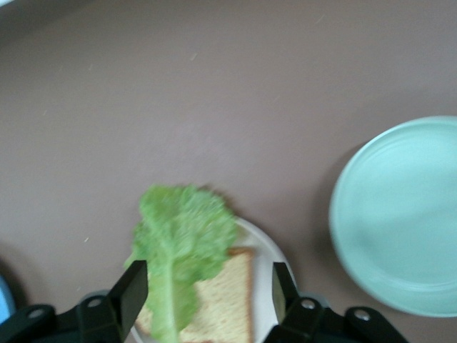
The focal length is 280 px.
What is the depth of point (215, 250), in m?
0.289
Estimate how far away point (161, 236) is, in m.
0.297
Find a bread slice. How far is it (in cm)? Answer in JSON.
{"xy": [223, 319], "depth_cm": 31.0}
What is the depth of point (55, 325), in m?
0.102
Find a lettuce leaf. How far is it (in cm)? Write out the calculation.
Position in the image: (184, 234)
Edge pixels: (131, 253), (218, 273)
Size in the image = √((218 − 131)² + (273 − 253)²) = 89 px
True size ≈ 10.1 cm
Depth = focal length × true size / size in the image = 280 × 10.1 / 89 = 31.8 cm
